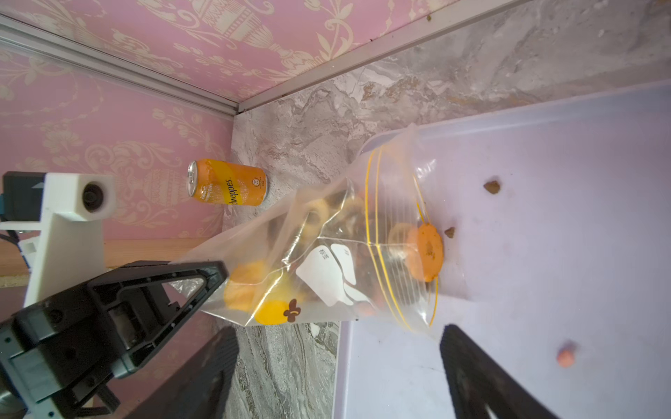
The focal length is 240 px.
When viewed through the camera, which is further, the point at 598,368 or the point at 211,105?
the point at 211,105

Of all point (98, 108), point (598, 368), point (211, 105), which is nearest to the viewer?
point (598, 368)

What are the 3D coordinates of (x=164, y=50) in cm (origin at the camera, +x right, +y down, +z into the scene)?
(-29.0, -24.4, 39.6)

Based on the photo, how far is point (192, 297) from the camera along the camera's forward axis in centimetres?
17.8

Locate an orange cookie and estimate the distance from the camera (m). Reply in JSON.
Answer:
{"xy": [428, 252], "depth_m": 0.176}

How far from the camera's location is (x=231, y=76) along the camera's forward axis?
45.6 centimetres

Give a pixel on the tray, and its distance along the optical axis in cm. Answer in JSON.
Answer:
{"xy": [545, 145], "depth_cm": 15.3}

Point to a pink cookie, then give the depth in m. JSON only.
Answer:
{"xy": [566, 357], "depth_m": 0.139}

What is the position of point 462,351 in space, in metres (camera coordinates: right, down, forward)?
(0.045, 0.048, 0.083)

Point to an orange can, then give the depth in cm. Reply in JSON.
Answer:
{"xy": [229, 183], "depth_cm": 36.7}

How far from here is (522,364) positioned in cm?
15.4

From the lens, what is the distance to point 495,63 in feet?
0.59

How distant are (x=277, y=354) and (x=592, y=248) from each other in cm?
38.7

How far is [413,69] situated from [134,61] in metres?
0.53

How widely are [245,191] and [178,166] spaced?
29.0 cm

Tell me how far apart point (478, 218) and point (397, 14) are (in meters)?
0.21

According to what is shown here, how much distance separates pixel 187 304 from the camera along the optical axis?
176 mm

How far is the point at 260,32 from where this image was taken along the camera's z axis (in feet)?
1.02

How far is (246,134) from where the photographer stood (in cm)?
50.8

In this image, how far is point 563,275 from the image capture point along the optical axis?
14.3 centimetres

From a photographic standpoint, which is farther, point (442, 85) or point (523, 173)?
point (442, 85)
